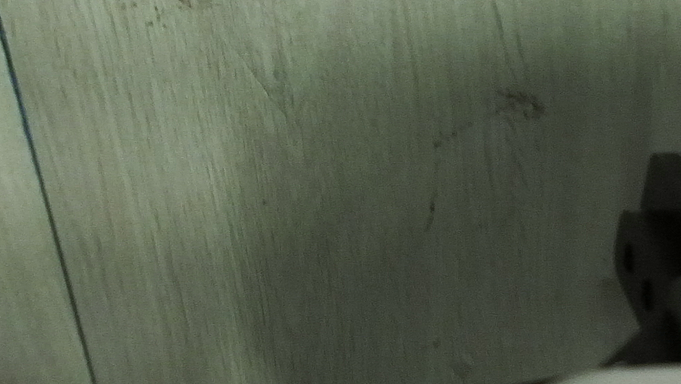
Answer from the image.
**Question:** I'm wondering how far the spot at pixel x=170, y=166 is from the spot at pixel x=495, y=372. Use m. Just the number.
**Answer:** 0.187

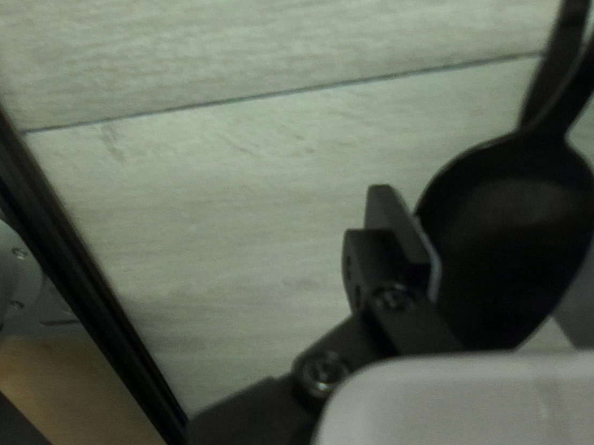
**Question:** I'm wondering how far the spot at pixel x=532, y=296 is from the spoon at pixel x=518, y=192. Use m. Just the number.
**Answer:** 0.028

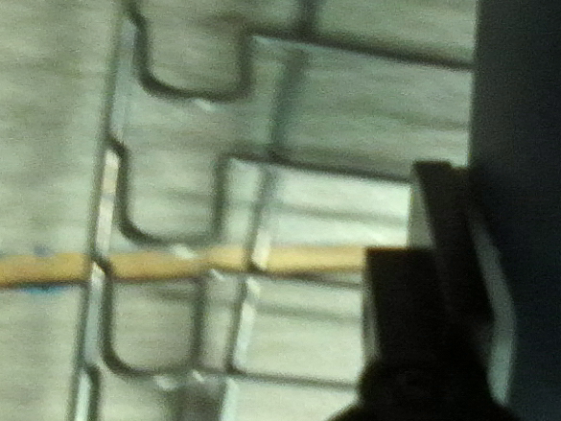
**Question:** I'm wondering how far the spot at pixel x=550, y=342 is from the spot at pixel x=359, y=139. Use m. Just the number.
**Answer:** 0.094

